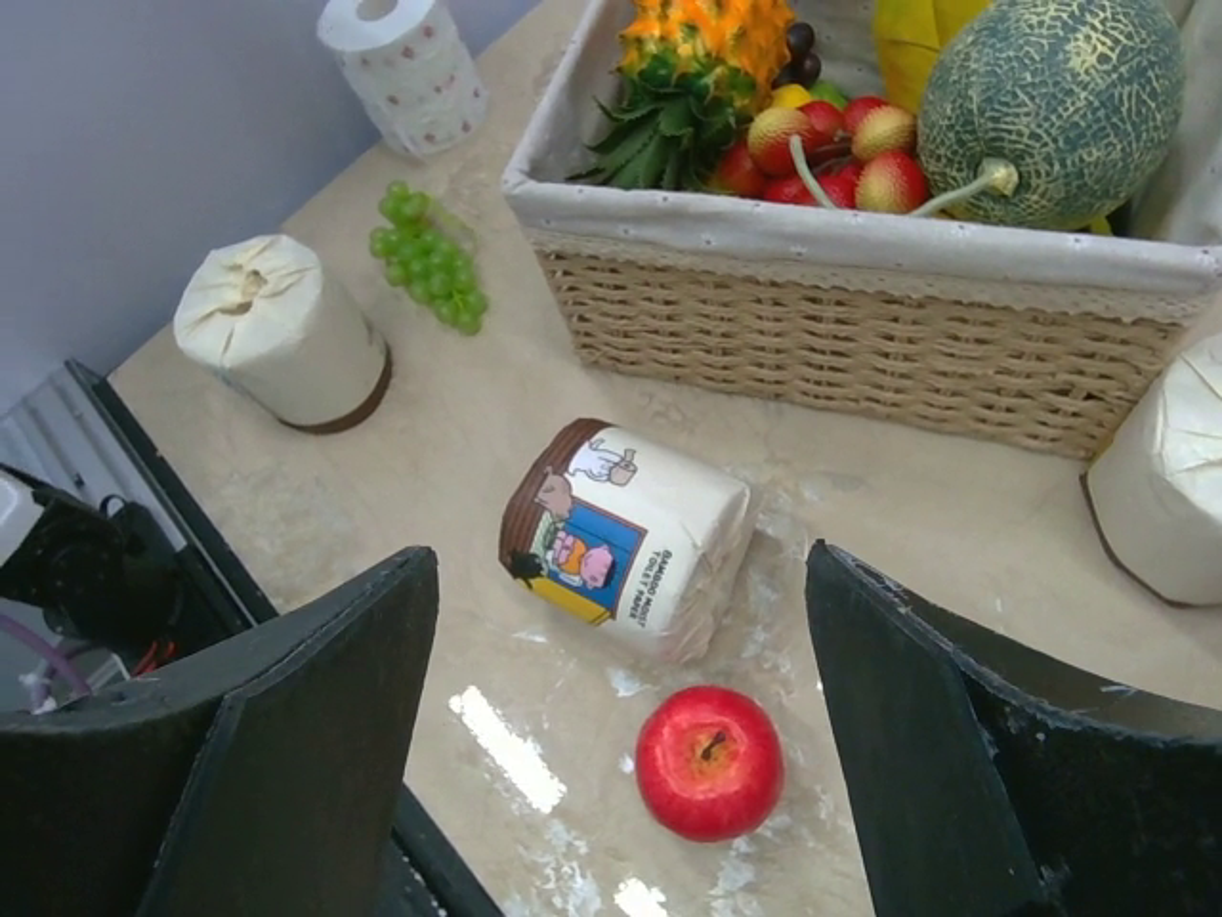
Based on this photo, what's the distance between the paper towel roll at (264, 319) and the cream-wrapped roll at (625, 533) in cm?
29.9 centimeters
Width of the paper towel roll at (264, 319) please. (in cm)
10.0 centimeters
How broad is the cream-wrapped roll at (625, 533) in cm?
13.4 centimeters
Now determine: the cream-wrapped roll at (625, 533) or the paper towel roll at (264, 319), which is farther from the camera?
The paper towel roll
